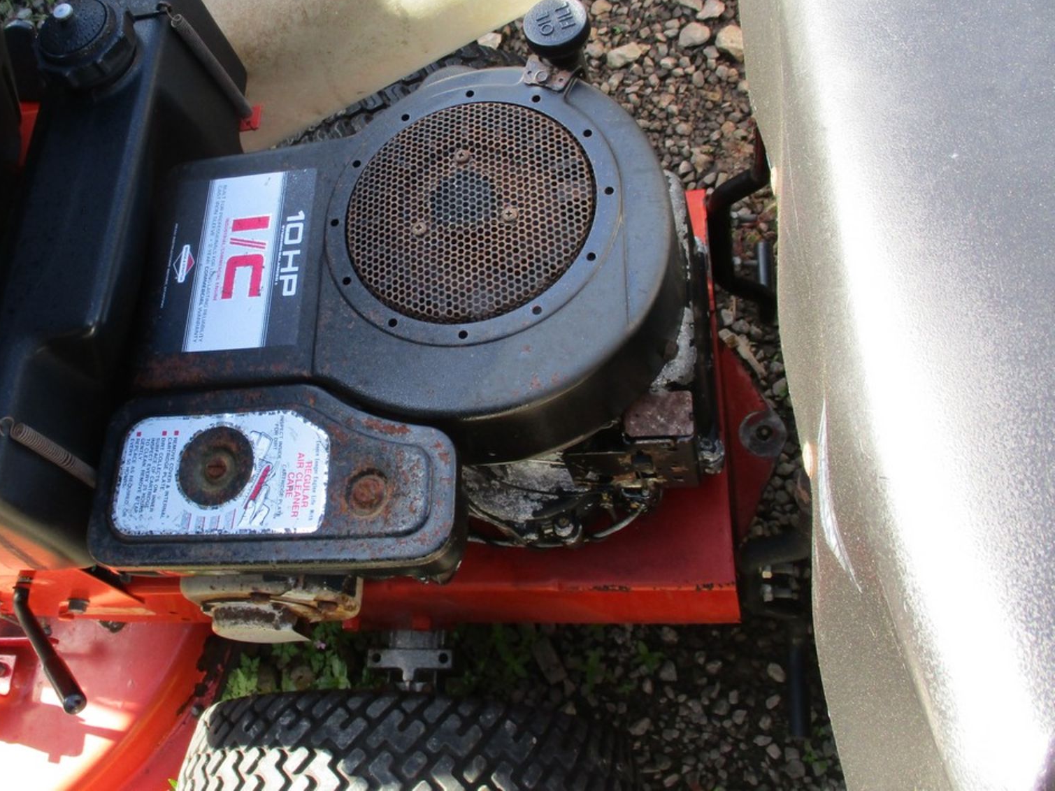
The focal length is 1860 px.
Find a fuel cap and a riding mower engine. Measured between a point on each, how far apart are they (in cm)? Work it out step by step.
Fuel cap: pixel (86, 42), depth: about 125.8 cm
Riding mower engine: pixel (328, 324), depth: about 118.1 cm
Difference across the image: about 25.1 cm
Depth difference = 125.8 - 118.1 = 7.7 cm
Straight-line distance = sqrt(difference across the image^2 + depth difference^2) = sqrt(25.1^2 + 7.7^2) = 26.3 cm
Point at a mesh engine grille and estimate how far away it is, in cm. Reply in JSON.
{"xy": [470, 213], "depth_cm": 118.1}
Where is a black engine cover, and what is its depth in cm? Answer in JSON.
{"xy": [430, 265], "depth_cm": 117.2}
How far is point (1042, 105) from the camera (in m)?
0.885
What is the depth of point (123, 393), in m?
1.220
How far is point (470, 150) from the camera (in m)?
1.204
